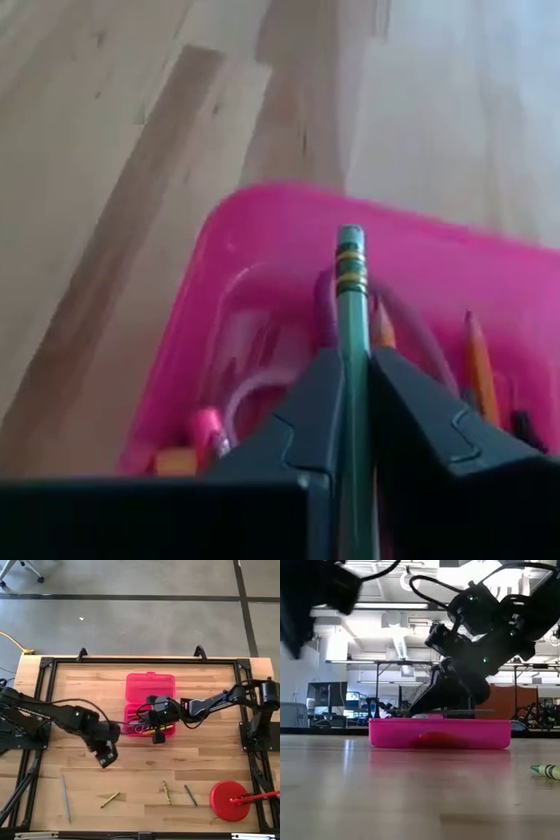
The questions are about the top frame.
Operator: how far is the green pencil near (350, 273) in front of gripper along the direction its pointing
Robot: 11 millimetres
